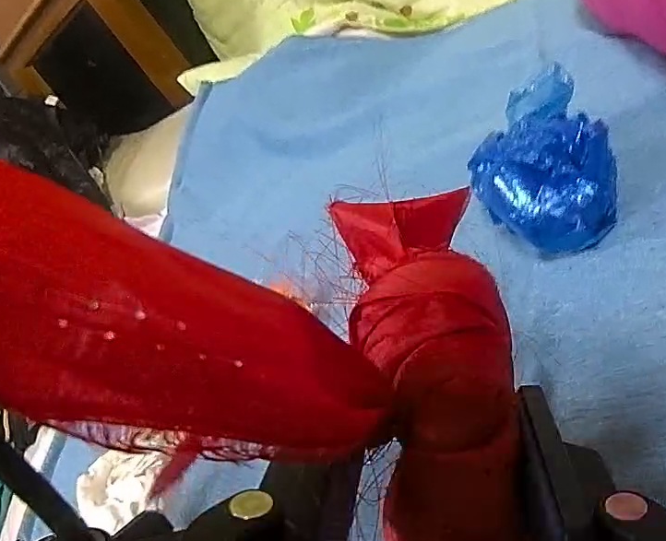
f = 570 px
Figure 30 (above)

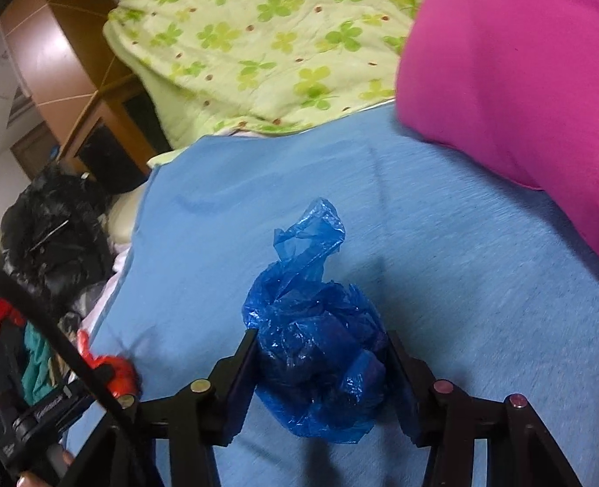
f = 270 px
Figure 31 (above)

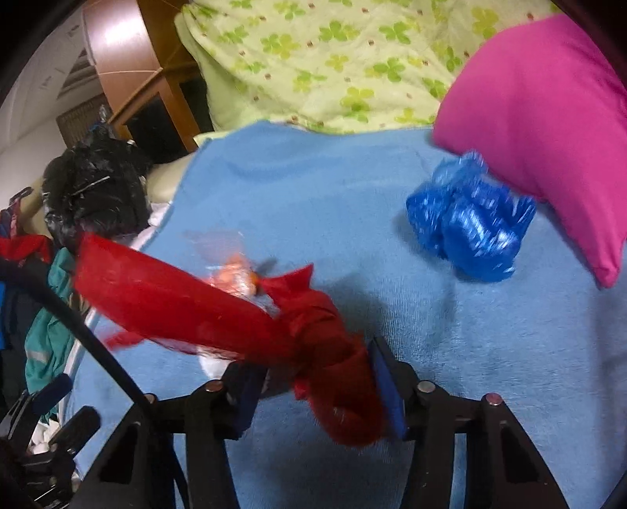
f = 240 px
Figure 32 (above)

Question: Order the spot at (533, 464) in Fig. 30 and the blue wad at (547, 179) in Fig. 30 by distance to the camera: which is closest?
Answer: The spot at (533, 464) in Fig. 30.

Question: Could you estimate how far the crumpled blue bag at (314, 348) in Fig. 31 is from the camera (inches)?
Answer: 3.8 in.

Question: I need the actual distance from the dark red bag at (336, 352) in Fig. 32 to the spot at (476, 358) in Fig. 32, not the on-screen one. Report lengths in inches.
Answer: 3.4 in.

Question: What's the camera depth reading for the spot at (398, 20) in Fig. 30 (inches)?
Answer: 28.8 in.

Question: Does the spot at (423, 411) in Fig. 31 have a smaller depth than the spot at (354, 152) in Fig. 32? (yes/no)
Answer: Yes.

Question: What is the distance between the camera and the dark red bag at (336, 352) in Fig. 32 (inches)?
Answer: 4.5 in.

